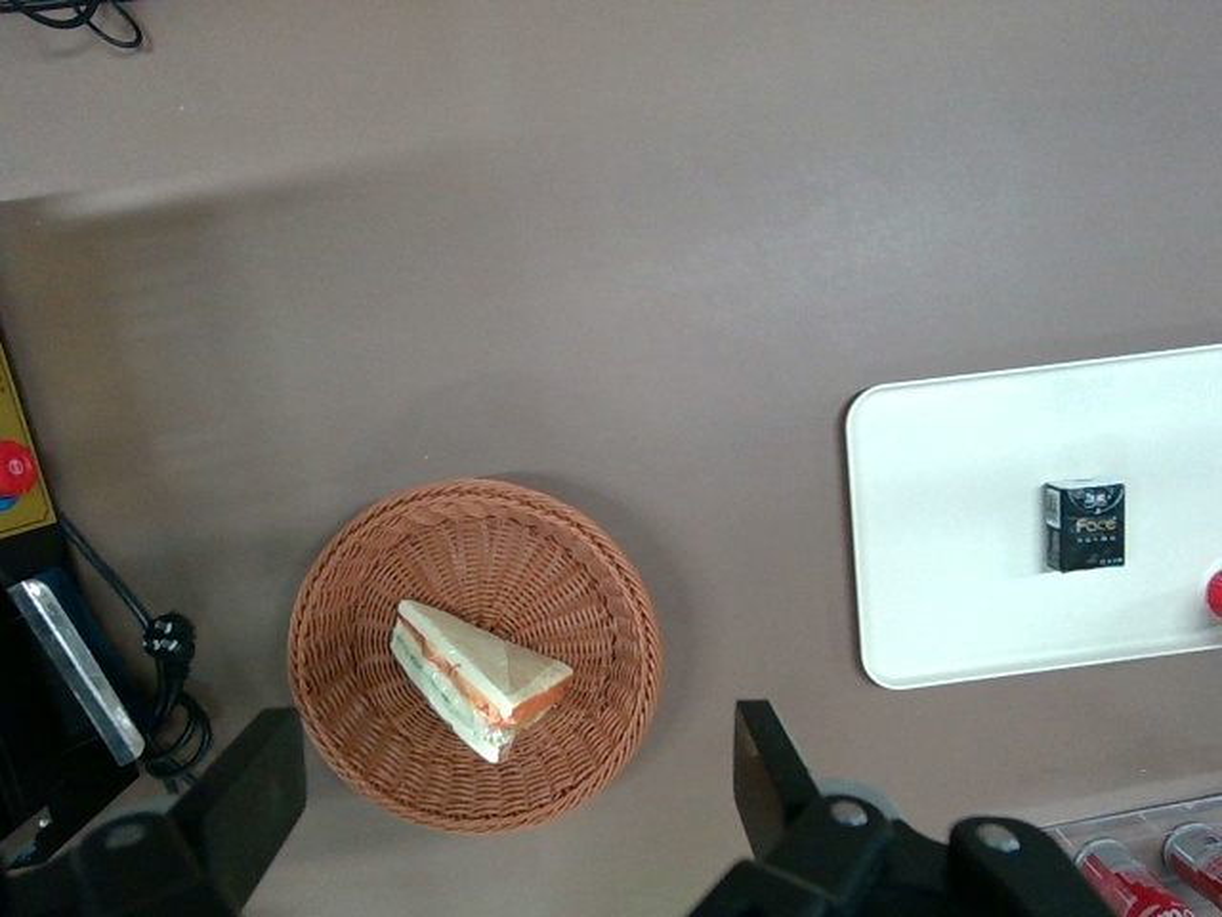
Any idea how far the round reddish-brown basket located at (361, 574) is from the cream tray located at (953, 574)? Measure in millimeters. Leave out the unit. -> 498
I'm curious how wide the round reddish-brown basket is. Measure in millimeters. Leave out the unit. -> 291
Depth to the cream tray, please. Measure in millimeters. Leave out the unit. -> 634
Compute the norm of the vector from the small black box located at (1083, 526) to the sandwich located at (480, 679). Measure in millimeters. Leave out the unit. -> 496
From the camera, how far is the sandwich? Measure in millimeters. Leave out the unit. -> 529
